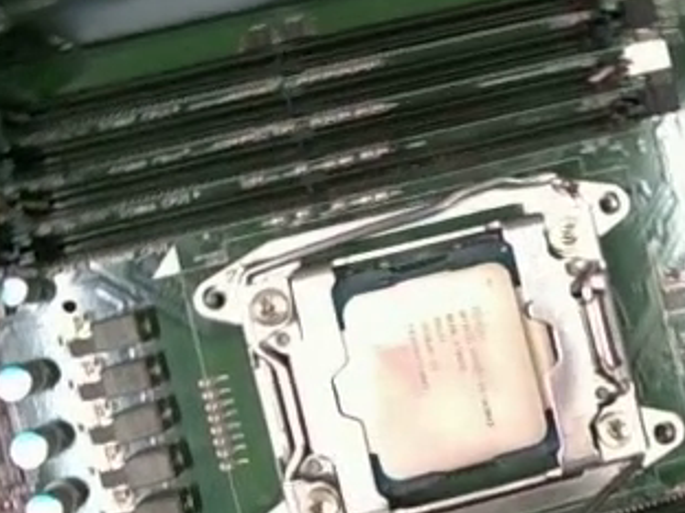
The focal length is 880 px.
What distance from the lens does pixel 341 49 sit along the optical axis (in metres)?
0.203

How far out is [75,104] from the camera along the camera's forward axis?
0.206 meters

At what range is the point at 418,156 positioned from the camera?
201mm

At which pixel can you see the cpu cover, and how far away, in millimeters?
(288, 373), 199 millimeters

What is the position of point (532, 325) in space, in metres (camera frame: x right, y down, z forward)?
(0.043, 0.016, 0.194)

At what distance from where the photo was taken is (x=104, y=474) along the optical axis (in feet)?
0.671

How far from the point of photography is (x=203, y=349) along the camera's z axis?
0.673ft

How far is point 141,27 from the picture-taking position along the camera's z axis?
0.208 meters

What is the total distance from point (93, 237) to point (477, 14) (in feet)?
0.332

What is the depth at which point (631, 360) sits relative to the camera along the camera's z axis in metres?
0.199

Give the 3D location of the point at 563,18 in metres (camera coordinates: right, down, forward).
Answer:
(0.052, -0.056, 0.199)

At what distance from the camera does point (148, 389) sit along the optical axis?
199mm

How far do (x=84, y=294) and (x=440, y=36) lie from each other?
100 mm

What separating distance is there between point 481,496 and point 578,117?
8.9 cm

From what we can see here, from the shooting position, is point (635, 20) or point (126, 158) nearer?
point (635, 20)

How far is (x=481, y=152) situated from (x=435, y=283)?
1.30 inches
